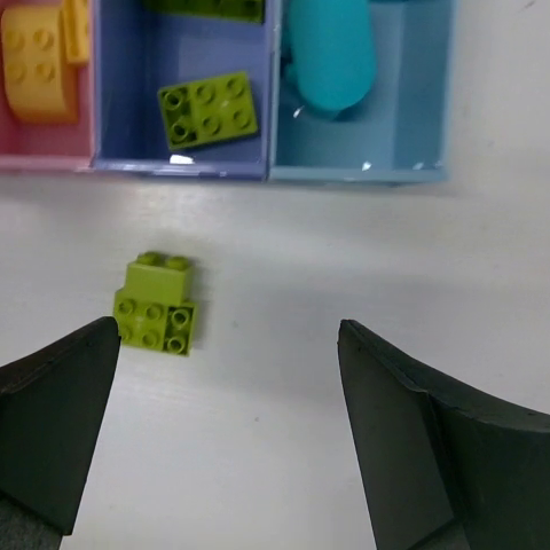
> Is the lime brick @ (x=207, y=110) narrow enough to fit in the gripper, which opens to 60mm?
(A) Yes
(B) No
(A) Yes
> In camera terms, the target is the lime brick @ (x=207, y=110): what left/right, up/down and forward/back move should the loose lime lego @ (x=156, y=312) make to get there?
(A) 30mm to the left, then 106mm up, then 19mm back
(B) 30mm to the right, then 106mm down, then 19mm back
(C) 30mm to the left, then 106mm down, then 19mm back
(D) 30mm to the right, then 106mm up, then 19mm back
(D) 30mm to the right, then 106mm up, then 19mm back
